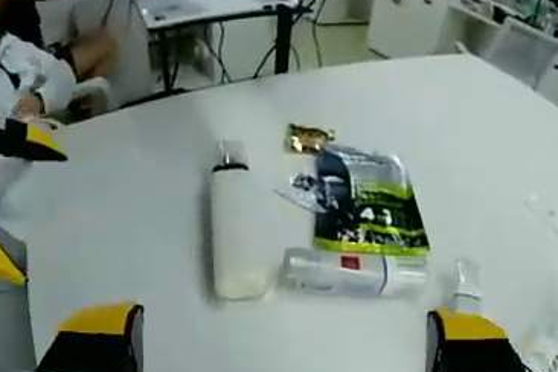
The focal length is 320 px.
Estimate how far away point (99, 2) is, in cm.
135.9
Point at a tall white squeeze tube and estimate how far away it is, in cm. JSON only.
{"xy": [241, 278], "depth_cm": 22.2}
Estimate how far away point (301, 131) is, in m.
0.43
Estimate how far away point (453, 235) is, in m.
0.30
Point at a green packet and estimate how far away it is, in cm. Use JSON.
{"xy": [366, 192], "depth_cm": 34.0}
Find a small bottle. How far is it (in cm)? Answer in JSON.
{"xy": [330, 273], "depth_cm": 23.6}
